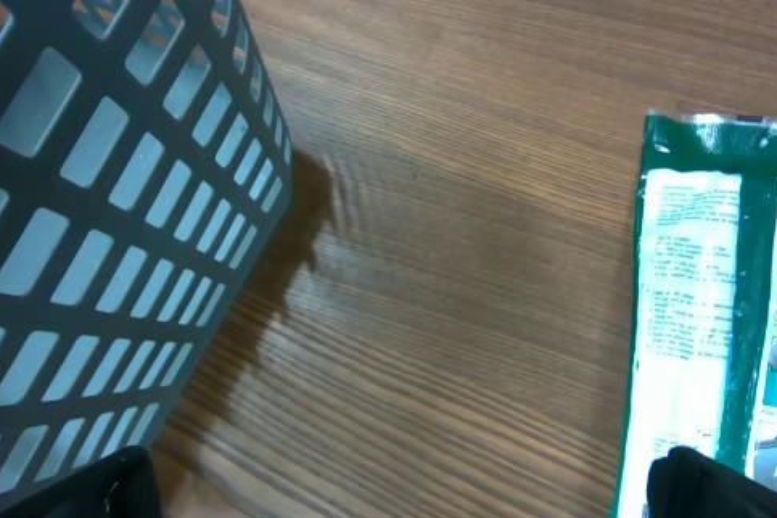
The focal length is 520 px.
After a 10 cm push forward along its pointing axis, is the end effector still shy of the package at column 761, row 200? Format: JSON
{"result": true}

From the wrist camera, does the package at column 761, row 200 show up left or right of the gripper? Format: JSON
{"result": "right"}

